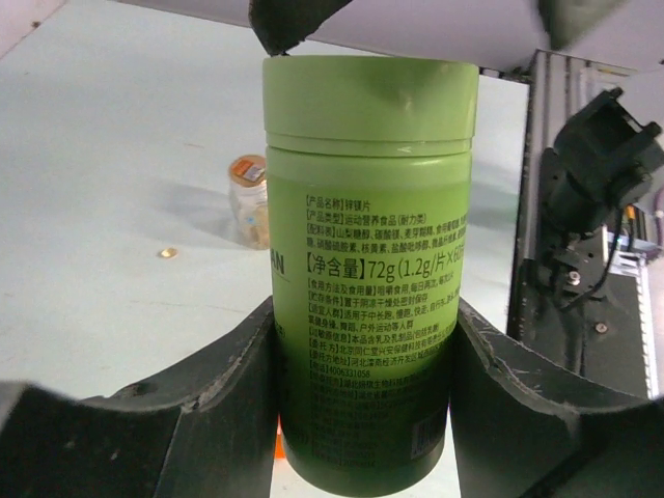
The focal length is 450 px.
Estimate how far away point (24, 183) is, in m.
0.489
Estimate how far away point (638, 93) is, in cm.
37.0
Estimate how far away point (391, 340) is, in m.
0.100
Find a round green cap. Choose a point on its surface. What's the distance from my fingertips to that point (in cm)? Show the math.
Where the fingertips would meet: pixel (370, 306), depth ≈ 14.9 cm
Round green cap: pixel (377, 106), depth ≈ 8.4 cm
Forward = object depth - fingertip depth = 8.4 - 14.9 = -6.5 cm
Right of the fingertips ≈ 0.2 cm
Down from the fingertips ≈ -4.6 cm
Total distance = sqrt(forward^2 + right^2 + down^2) = sqrt((-6.5)^2 + 0.2^2 + (-4.6)^2) = 8.0 cm
